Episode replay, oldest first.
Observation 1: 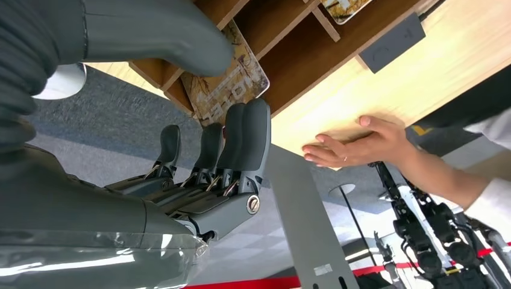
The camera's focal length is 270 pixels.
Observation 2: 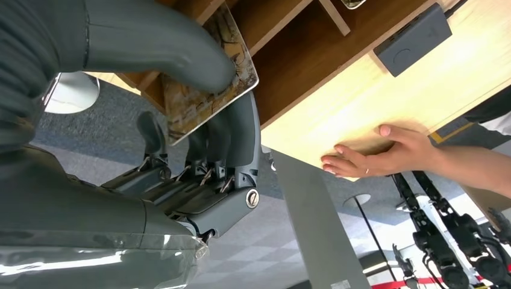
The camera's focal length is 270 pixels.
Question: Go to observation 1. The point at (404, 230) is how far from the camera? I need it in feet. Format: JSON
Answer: {"value_ft": 7.1}

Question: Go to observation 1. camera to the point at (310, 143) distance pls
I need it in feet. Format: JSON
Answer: {"value_ft": 1.6}

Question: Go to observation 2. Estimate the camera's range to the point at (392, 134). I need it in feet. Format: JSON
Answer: {"value_ft": 1.4}

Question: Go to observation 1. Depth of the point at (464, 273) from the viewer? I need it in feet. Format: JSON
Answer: {"value_ft": 5.4}

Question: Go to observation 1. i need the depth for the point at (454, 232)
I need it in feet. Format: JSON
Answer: {"value_ft": 5.9}

